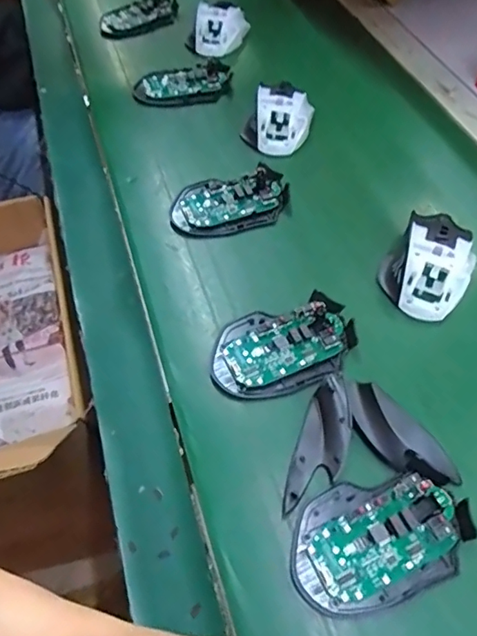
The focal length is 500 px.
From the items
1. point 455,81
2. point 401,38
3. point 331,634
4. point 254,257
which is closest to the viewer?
point 331,634

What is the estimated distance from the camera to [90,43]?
67.0cm

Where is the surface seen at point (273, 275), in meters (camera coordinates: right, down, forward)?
(0.031, -0.038, 0.445)

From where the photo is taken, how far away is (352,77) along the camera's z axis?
63.5 cm

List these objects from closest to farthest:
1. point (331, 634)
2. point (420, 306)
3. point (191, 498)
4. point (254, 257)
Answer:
point (331, 634)
point (191, 498)
point (420, 306)
point (254, 257)

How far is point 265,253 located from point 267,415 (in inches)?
6.33

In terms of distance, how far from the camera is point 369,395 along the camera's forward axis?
1.184ft

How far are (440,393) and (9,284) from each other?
0.60 metres

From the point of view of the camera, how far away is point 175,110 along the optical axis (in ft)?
1.91

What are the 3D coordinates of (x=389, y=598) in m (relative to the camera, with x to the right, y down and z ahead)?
(0.090, 0.167, 0.297)

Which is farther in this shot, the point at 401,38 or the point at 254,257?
the point at 401,38

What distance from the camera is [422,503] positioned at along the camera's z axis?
0.32 meters

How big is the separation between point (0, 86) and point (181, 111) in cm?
40.7

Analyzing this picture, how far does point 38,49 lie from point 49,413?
0.46 metres

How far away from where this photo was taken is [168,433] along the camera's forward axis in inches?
14.14

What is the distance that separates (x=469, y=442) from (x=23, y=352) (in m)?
0.51

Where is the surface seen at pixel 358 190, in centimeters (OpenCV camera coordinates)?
(12.1, -12.8, 50.2)

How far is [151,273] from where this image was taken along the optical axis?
0.45 meters

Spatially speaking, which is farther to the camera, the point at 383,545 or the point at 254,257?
the point at 254,257

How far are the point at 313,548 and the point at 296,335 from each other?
154mm

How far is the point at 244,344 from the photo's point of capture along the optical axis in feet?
1.28

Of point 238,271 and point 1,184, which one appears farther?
point 1,184

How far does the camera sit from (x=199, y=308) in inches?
16.39
